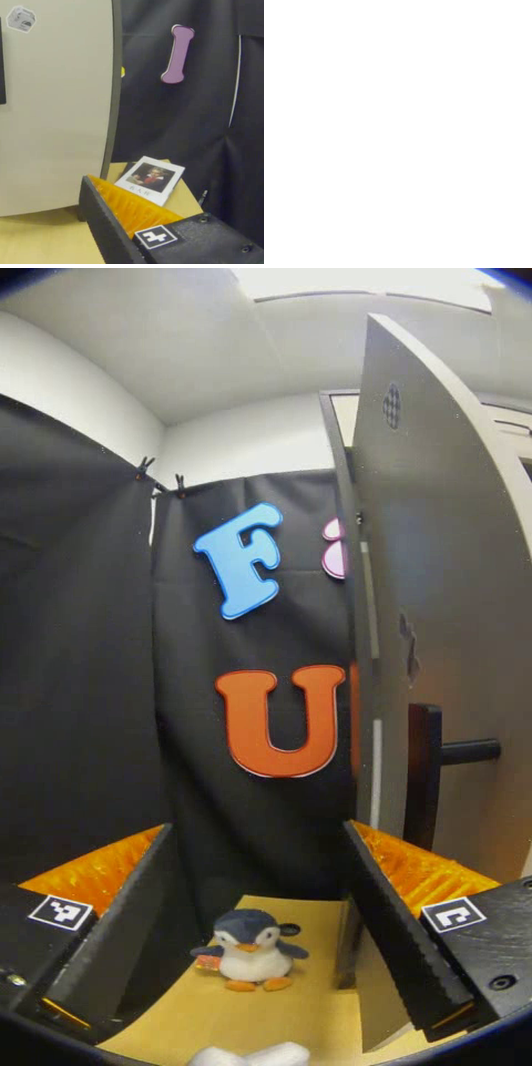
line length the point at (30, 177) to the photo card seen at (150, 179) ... 432 millimeters
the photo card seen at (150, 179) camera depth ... 753 millimeters
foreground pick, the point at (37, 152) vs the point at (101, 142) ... the point at (37, 152)
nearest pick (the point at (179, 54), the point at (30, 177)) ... the point at (30, 177)
